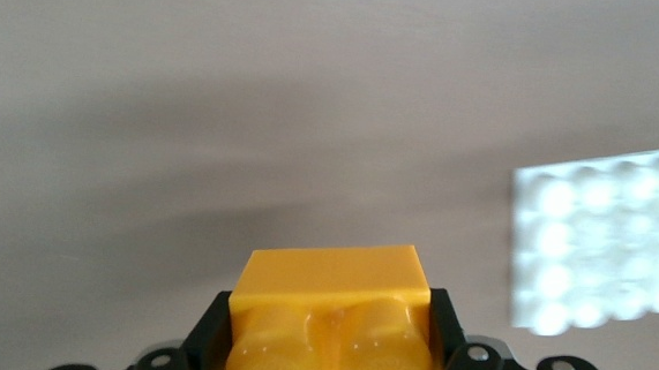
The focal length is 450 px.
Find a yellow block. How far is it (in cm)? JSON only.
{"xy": [321, 314], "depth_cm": 13.6}
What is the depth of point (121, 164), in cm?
26.5
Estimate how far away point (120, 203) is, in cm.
27.0
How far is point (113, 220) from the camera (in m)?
0.27
